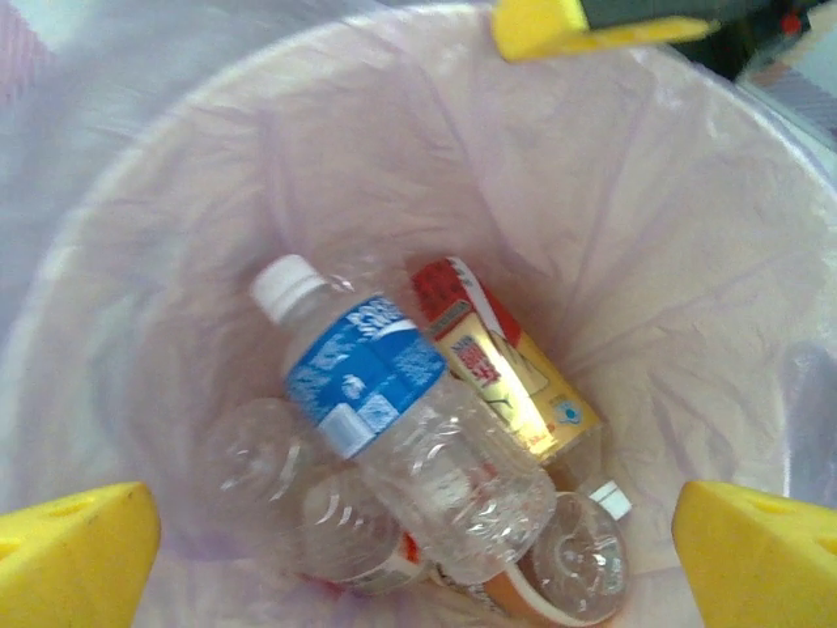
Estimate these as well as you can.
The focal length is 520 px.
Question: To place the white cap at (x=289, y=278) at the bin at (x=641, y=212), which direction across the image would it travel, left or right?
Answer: Right

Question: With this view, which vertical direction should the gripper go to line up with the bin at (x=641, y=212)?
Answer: Up

